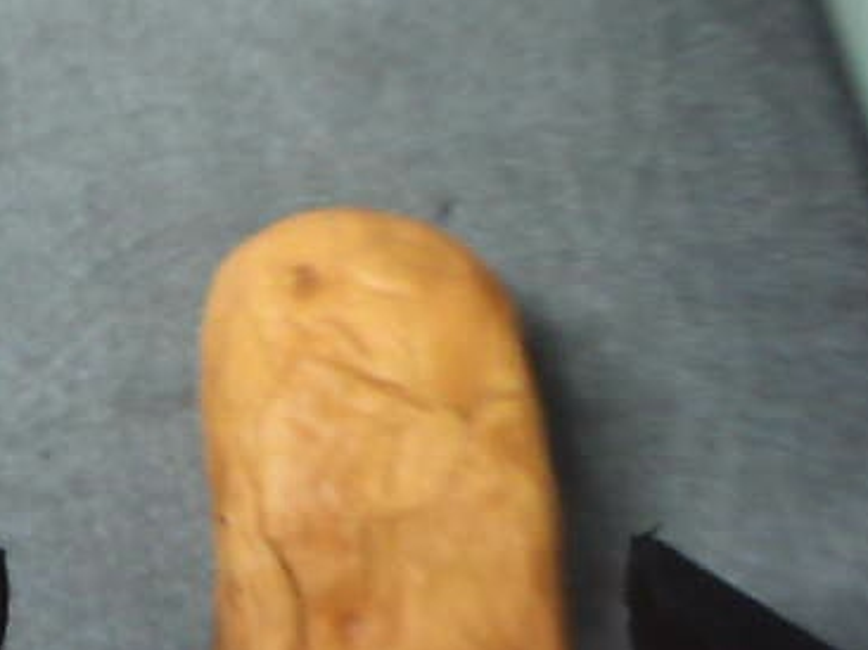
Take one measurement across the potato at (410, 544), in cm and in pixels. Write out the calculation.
Actual span ≈ 4.5 cm
Edges: (217, 556), (558, 535)
Span in pixels = √((558 − 217)² + (556 − 535)²) = 342 px
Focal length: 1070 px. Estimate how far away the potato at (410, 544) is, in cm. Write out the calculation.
Depth = focal length × actual span ÷ span in pixels = 1070 × 4.5 ÷ 342 = 14.1 cm
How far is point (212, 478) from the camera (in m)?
0.150
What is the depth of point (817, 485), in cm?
17.9
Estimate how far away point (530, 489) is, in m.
0.140
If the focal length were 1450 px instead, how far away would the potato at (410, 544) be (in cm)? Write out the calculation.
Depth = focal length × actual span ÷ span in pixels = 1450 × 4.5 ÷ 342 = 19.1 cm
